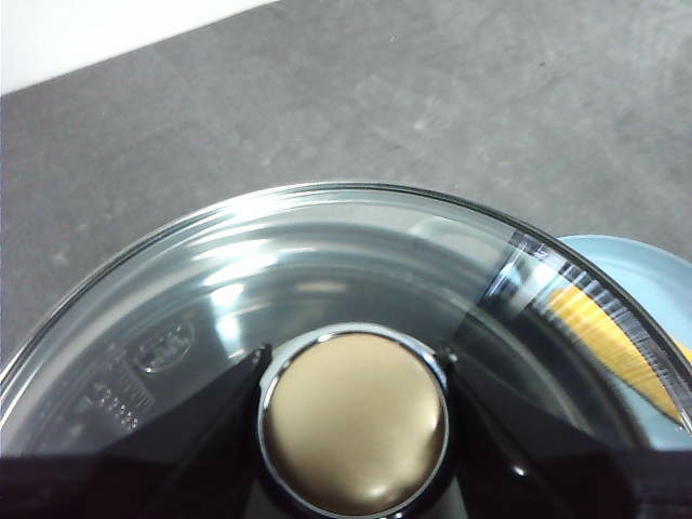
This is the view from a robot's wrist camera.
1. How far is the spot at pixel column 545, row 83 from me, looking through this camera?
53.5 cm
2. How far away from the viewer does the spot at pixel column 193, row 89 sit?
50.6 cm
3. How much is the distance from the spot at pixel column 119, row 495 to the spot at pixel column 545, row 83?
57.4 cm
